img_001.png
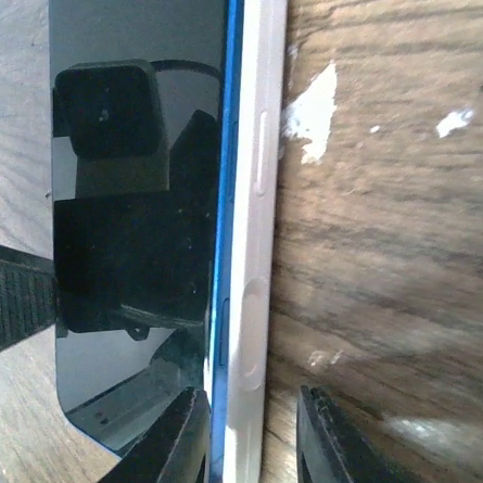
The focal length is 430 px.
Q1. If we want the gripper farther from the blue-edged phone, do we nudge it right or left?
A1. Right

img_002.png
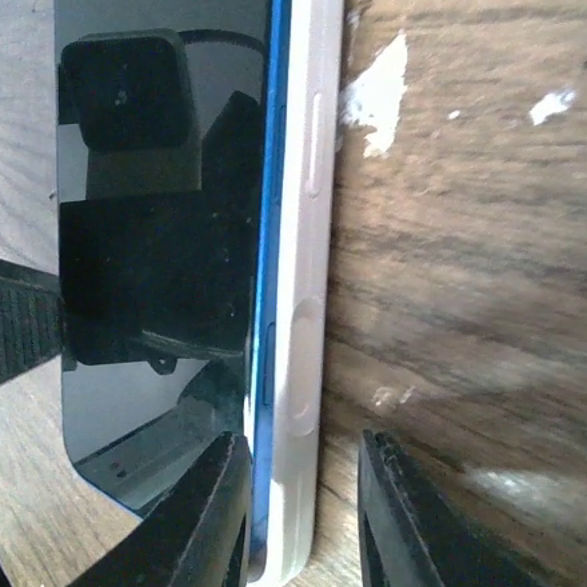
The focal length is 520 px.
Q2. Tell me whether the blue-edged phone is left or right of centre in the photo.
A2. Left

